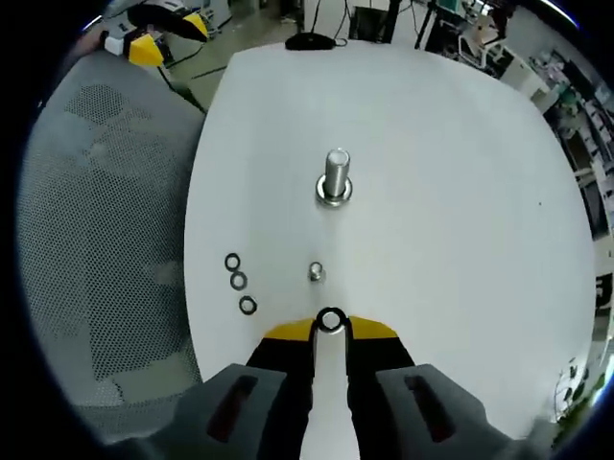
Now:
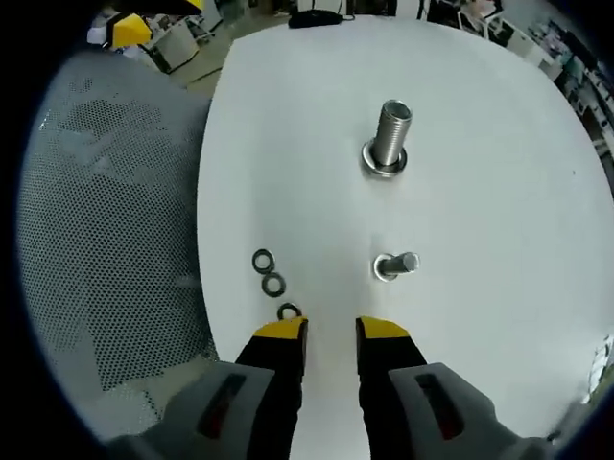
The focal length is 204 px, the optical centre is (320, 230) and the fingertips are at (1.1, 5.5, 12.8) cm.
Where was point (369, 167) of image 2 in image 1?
[320, 197]
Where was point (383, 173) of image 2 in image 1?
[331, 203]
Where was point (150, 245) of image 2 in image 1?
[141, 235]
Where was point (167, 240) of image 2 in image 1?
[156, 230]
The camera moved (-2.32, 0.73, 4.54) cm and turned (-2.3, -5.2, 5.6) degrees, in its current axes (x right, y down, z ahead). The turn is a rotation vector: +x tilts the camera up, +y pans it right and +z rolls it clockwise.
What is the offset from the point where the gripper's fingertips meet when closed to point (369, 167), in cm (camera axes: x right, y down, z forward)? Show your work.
Match in image 1: (320, 197)
Lens distortion: too large to triangulate
Depth ≈ 15.0 cm
Right of the camera ≈ 3.8 cm
Down from the camera ≈ -4.9 cm
From the fingertips = (right, down, depth) - fingertips = (3.8, -4.9, 15.0) - (1.1, 5.5, 12.8) = (2.7, -10.4, 2.2) cm
Between the fingers? no
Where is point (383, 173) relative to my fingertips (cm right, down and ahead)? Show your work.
Match in image 1: (331, 203)
Lens distortion: too large to triangulate
Depth ≈ 14.7 cm
Right of the camera ≈ 4.8 cm
Down from the camera ≈ -4.3 cm
From the fingertips = (right, down, depth) - fingertips = (4.8, -4.3, 14.7) - (1.1, 5.5, 12.8) = (3.7, -9.8, 1.9) cm
Between the fingers? no
